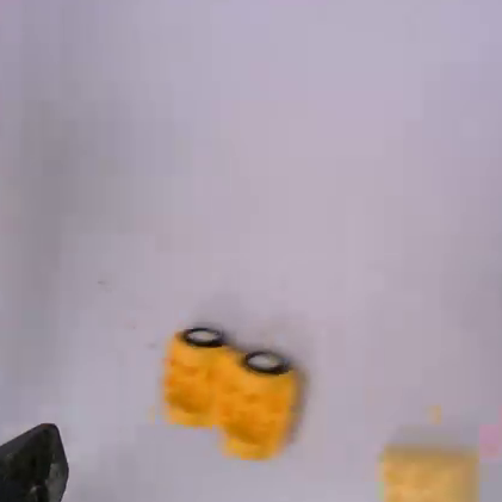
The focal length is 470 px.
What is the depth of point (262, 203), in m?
0.286
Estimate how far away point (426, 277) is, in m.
0.247
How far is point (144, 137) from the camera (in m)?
0.323
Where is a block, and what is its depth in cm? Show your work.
Pixel: (429, 483)
Edges: (383, 485), (476, 489)
Span in pixels = √((476 − 383)² + (489 − 485)²) = 93 px
Real span ≈ 4.9 cm
Distance from the camera = focal length × real span / span in pixels = 470 × 4.9 / 93 = 24.8 cm
